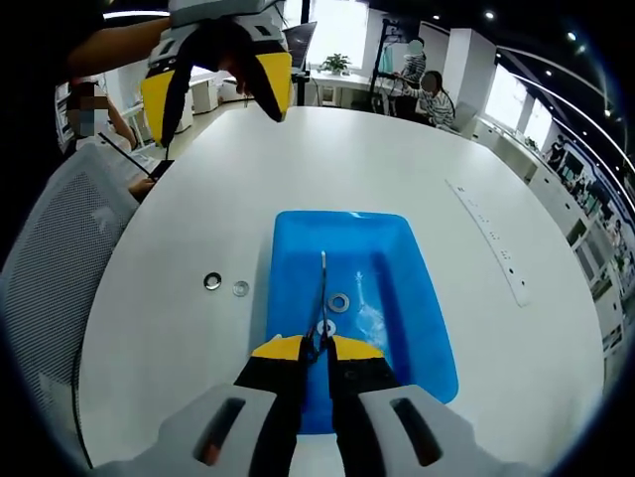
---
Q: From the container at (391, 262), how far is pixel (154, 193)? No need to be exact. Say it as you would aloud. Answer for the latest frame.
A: Thirty-eight centimetres
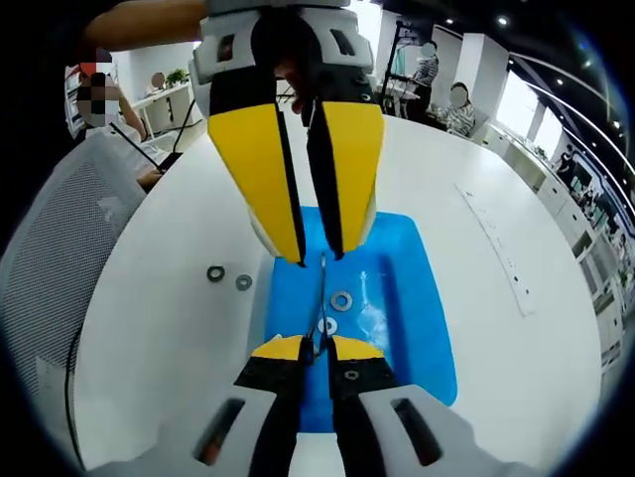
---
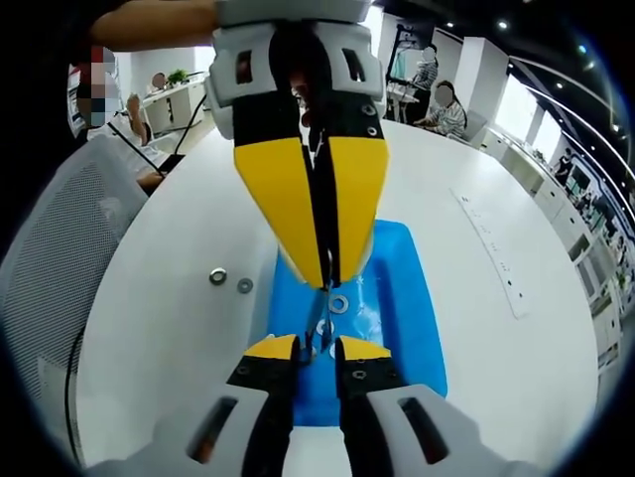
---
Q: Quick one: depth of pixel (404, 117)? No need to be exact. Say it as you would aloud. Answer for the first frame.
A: One hundred ninety centimetres
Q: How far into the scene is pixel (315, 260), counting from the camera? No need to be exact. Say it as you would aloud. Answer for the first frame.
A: Twenty-one centimetres
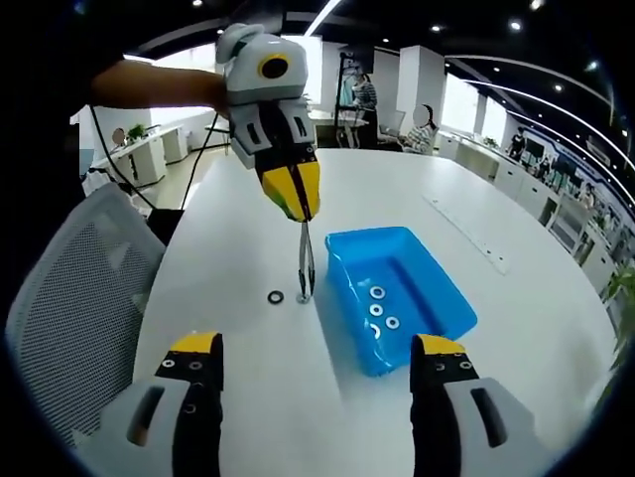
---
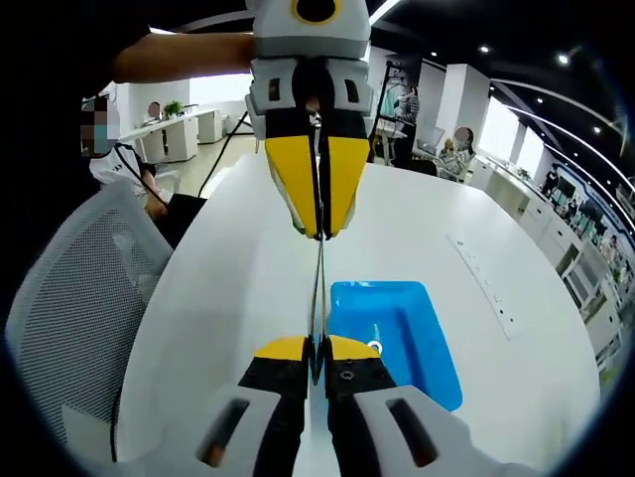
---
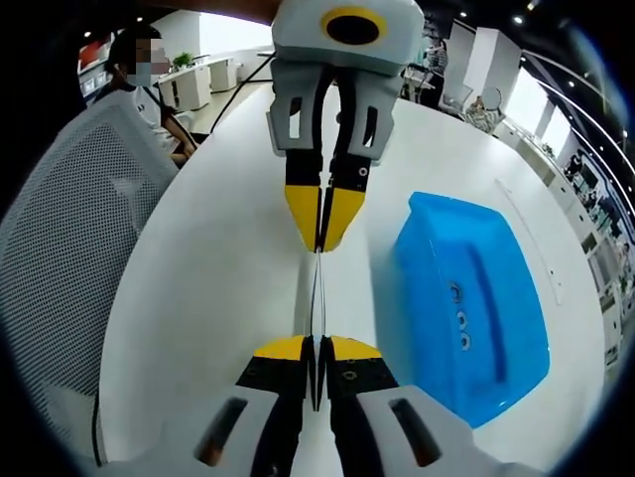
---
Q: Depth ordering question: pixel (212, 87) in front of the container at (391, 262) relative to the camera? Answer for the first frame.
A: No
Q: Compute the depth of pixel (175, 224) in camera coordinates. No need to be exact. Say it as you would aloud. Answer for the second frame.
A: Twenty-two centimetres
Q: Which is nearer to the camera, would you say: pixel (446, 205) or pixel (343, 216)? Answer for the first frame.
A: Pixel (343, 216)
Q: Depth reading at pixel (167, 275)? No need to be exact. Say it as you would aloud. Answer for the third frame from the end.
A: Twenty-five centimetres
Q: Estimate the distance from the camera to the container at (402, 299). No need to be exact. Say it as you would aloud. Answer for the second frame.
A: Eighteen centimetres
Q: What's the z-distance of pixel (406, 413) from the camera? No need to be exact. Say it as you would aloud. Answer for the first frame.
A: Five centimetres
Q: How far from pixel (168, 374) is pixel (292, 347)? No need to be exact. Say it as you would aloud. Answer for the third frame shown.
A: Fourteen centimetres
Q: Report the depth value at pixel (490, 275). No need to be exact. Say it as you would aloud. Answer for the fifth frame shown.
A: Thirty-four centimetres
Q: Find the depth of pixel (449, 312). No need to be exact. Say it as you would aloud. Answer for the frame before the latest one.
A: Twenty-seven centimetres
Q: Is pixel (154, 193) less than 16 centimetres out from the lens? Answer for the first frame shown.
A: No
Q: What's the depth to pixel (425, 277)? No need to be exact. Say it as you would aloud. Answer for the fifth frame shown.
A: Thirty-three centimetres
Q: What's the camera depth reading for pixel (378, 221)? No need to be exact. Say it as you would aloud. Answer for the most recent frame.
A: Twenty centimetres
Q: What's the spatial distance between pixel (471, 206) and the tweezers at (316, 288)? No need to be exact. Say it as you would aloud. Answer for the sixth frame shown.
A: Sixteen centimetres
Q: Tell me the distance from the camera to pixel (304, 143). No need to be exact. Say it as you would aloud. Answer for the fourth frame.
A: Seventeen centimetres
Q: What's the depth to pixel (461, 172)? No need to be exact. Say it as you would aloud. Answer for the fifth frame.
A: One hundred sixty-seven centimetres
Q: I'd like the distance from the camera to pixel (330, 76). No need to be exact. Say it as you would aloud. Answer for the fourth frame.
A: Three hundred eighteen centimetres
